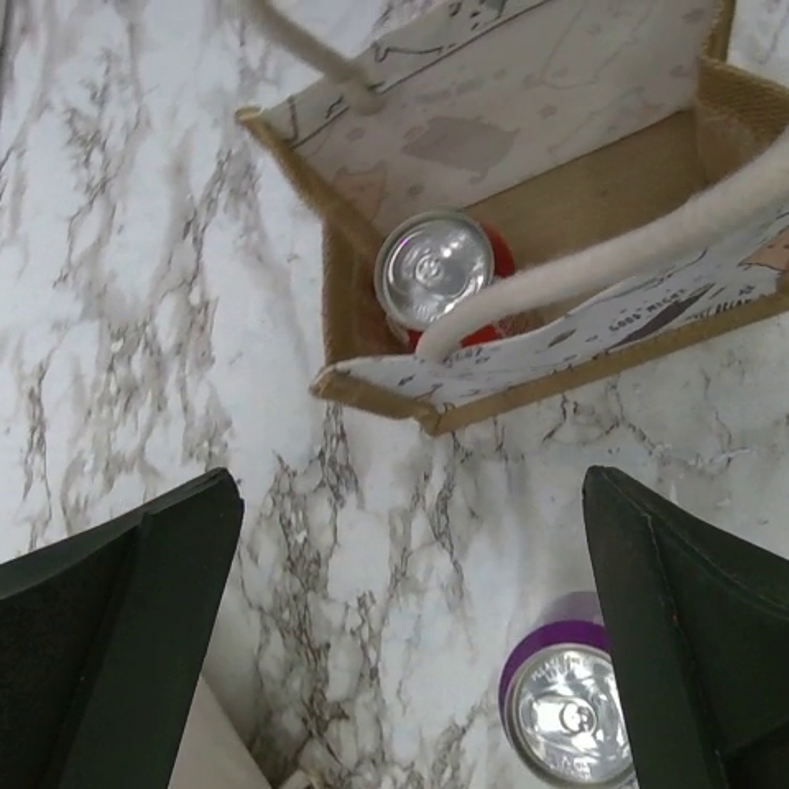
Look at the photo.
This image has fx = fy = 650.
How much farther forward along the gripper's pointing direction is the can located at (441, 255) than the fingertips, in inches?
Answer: 5.8 inches.
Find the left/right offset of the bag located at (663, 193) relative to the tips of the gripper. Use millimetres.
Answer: 136 millimetres right.
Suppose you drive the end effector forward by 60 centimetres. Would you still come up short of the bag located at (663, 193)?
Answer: No.
